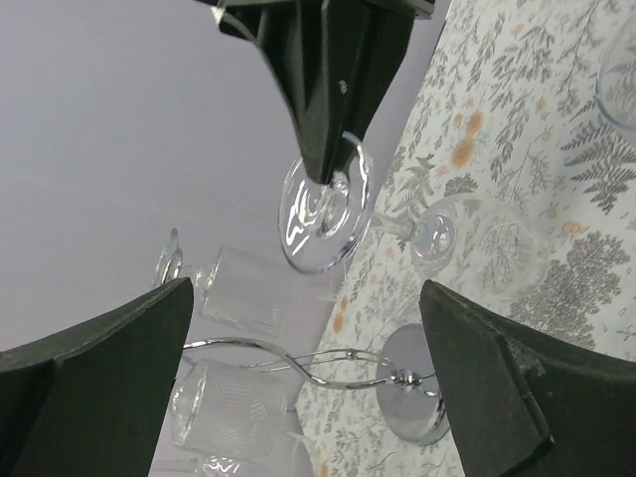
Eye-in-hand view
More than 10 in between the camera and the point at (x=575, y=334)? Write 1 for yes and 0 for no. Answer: 1
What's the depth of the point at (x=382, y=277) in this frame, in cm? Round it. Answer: The camera is 64 cm from the point at (x=382, y=277).
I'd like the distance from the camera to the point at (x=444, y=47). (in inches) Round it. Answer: About 25 in from the camera.
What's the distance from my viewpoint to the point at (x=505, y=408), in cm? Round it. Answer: Close to 9 cm.
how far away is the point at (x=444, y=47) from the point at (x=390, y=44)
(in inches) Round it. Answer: Just about 21 in.
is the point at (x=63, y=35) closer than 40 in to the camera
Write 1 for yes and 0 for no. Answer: 1
